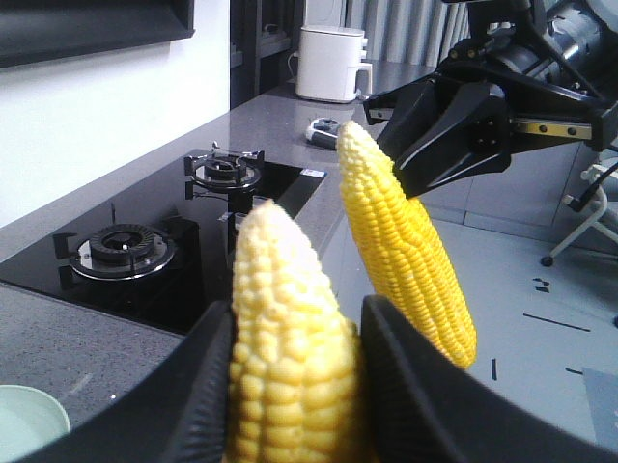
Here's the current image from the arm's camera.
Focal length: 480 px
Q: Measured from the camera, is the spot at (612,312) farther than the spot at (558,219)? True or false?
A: False.
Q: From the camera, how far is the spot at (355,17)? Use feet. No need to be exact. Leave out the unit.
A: 10
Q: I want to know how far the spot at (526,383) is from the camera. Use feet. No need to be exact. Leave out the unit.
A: 5
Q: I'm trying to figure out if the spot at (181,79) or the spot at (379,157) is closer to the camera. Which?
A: spot at (379,157)
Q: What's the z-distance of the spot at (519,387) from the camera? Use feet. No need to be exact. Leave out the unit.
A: 5
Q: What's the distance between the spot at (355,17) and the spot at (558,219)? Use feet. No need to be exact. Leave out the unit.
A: 6
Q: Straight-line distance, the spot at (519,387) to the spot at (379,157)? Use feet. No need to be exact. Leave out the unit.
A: 6
